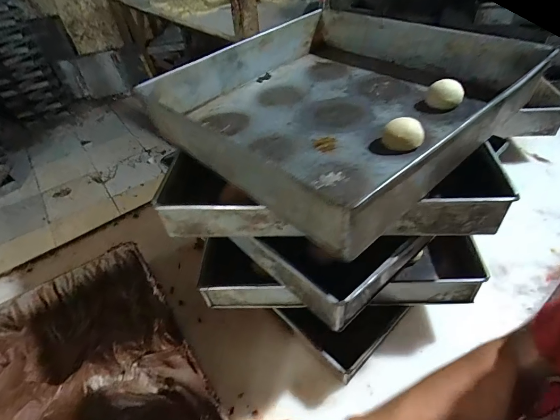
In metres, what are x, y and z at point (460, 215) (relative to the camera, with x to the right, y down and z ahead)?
(0.202, 0.005, 0.365)

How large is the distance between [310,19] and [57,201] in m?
2.128

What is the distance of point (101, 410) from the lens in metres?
0.448

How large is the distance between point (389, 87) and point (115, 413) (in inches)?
24.86

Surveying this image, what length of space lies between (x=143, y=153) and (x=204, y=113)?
2.020m

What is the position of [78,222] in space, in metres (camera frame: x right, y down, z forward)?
(-1.323, 0.081, 2.163)

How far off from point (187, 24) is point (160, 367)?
6.762ft

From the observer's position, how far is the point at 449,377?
0.360 m

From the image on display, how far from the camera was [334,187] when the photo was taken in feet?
1.218

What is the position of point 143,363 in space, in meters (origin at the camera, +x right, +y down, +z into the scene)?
(-0.184, 0.206, 0.443)

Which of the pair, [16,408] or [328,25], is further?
[328,25]

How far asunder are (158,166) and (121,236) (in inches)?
67.87

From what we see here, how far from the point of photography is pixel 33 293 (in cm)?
56.3

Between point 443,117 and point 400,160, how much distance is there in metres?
0.127

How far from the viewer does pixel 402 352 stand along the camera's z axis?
49.3cm

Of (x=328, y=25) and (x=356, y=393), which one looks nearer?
(x=356, y=393)

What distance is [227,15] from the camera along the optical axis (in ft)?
5.459

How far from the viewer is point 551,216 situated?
2.127ft

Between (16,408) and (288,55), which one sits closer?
(16,408)

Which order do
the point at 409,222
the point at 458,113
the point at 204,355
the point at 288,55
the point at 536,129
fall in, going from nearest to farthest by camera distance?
1. the point at 409,222
2. the point at 458,113
3. the point at 204,355
4. the point at 288,55
5. the point at 536,129

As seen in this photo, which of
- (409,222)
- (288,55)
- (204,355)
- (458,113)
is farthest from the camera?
(288,55)

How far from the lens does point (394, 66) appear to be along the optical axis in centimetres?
57.8

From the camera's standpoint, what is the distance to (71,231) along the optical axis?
2130 millimetres
